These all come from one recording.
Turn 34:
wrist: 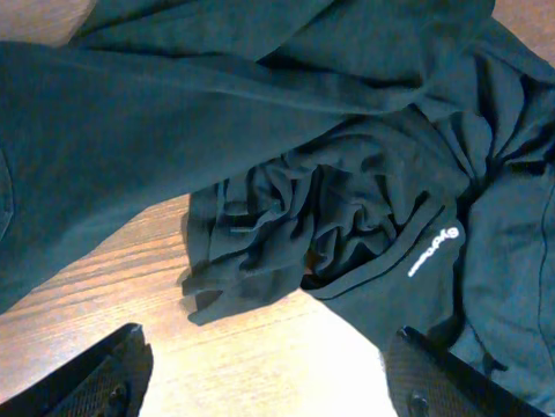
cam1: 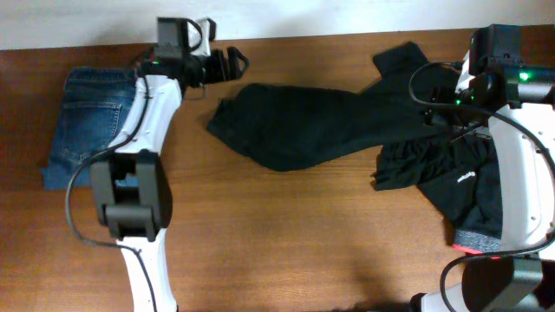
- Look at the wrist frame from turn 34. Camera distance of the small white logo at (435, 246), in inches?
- 11.3 inches
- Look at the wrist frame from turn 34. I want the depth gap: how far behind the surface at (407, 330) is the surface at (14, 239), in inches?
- 8.2 inches
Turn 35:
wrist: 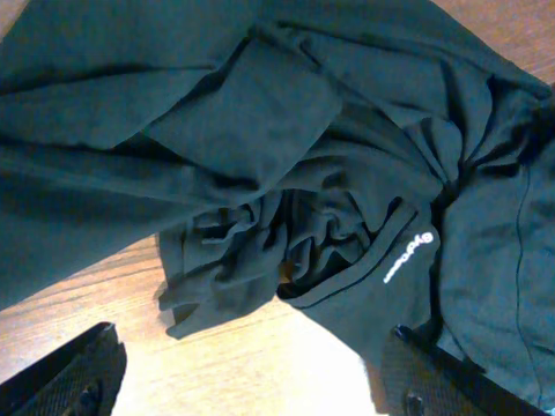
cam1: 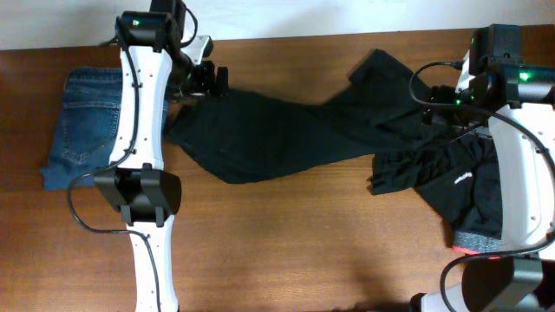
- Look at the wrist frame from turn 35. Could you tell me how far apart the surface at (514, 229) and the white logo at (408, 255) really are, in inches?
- 3.1 inches
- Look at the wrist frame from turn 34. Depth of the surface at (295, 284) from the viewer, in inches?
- 11.8 inches
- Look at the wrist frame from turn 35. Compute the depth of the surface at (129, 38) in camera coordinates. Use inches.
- 11.5 inches
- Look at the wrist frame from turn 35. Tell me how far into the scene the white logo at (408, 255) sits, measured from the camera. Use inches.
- 11.5 inches
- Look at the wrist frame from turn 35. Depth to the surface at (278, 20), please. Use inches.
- 11.7 inches
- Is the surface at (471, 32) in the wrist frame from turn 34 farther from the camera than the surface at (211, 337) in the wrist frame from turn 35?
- no
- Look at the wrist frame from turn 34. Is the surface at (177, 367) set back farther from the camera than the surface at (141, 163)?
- yes
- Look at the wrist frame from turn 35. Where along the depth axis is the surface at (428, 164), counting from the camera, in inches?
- 11.9 inches
